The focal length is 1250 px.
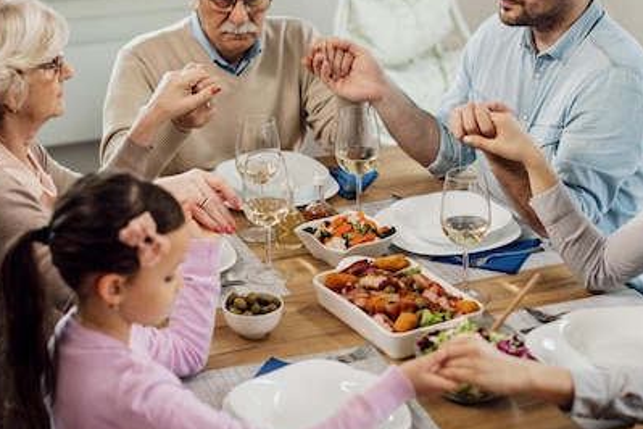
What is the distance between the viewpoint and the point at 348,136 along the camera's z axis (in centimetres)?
256

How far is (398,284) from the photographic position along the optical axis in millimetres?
2263

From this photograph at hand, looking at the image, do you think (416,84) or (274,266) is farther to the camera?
(416,84)

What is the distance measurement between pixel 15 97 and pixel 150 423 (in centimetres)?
91

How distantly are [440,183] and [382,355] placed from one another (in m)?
0.89

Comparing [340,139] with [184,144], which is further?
[184,144]

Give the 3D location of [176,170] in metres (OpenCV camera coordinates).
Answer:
(-0.36, -0.11, 3.16)

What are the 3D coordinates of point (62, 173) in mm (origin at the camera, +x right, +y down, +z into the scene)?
(-576, -92, 2800)

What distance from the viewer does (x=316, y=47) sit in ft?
9.67

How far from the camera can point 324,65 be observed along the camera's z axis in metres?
2.95

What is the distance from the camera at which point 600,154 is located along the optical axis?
2726 mm

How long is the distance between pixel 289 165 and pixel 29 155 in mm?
628

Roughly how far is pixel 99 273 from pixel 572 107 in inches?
54.9

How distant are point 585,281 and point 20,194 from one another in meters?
1.06

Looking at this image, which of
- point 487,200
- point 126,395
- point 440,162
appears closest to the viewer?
point 126,395

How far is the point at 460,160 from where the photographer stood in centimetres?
300

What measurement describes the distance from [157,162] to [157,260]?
1215 mm

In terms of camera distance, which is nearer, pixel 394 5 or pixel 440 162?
pixel 440 162

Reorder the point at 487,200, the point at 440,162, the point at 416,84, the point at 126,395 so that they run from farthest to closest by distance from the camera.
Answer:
1. the point at 416,84
2. the point at 440,162
3. the point at 487,200
4. the point at 126,395

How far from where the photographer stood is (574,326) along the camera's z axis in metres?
2.11

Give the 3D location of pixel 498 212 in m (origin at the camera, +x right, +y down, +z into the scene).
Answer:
(0.37, 0.00, 2.61)

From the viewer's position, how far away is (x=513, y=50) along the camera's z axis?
3.02m

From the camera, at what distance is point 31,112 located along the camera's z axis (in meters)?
2.46
